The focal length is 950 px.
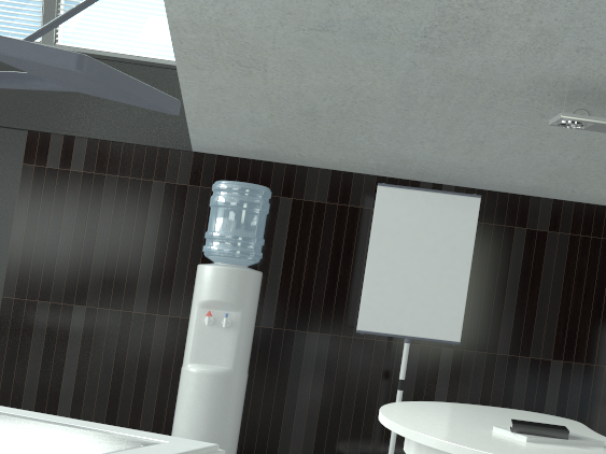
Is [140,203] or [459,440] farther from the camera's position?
[140,203]

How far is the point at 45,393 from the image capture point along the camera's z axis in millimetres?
6285

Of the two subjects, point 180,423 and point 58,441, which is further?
point 180,423

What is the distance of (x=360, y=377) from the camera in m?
6.36

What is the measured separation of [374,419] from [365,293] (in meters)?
0.94

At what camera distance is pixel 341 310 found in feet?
20.9

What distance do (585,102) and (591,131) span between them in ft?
1.38

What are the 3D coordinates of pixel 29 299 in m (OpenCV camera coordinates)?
(-1.77, 0.48, 6.32)

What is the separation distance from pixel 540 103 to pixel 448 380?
2.25m

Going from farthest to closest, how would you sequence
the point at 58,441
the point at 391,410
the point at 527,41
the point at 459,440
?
the point at 527,41
the point at 391,410
the point at 459,440
the point at 58,441

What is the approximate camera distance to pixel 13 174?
21.0 feet

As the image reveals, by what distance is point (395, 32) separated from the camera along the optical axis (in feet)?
14.2

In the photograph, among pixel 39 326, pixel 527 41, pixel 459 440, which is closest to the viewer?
pixel 459 440

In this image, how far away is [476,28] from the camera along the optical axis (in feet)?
13.7

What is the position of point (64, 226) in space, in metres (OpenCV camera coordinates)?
(-1.56, 0.00, 6.36)

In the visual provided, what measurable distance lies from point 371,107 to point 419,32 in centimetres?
99

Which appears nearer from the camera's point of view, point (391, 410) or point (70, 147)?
point (391, 410)

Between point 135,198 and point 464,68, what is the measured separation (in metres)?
2.67

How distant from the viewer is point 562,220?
648 cm

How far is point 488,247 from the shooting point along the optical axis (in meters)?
6.44

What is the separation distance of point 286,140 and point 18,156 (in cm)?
181

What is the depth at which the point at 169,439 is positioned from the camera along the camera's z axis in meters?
1.12

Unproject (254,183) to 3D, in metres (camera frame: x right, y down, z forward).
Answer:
(-0.32, -0.29, 6.43)
